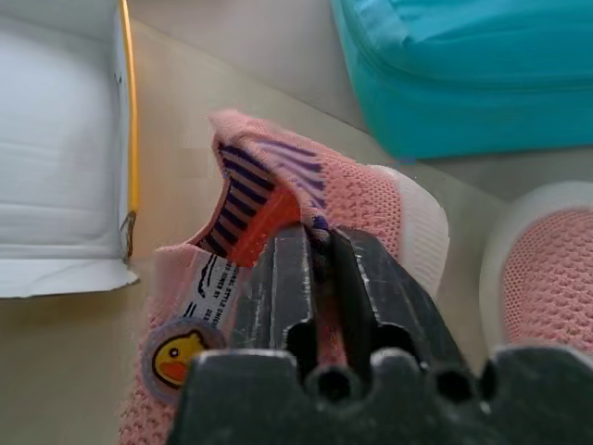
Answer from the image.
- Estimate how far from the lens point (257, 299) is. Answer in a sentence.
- The depth is 6.8cm.
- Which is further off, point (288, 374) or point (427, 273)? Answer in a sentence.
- That's point (427, 273).
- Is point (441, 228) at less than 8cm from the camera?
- no
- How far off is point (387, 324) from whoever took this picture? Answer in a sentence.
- The camera is 6.2cm from point (387, 324).
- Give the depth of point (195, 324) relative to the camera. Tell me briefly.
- Somewhere near 10.5cm.
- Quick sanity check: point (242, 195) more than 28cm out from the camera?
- no
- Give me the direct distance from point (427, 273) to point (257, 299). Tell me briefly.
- Just about 7.5cm.
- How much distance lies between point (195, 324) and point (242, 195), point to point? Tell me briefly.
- Around 4.2cm, point to point.
